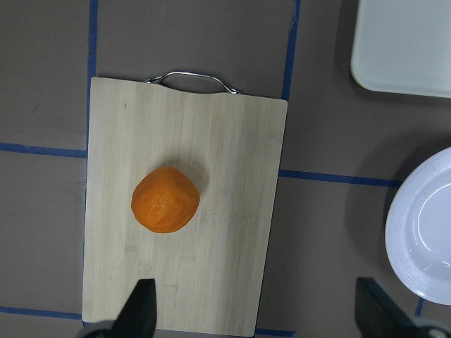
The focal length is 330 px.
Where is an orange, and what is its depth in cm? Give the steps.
Position in the image: (165, 198)
Opposite edges: (141, 224), (187, 178)
Size in pixels = sqrt((187 - 141)^2 + (224 - 178)^2) = 65 px
Actual size ≈ 7.5 cm
Depth = focal length * actual size / size in pixels = 330 * 7.5 / 65 = 38.1 cm
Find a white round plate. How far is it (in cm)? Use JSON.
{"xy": [418, 220], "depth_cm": 44.0}
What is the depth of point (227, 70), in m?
0.409
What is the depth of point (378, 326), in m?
0.123
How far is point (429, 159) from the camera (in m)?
0.403
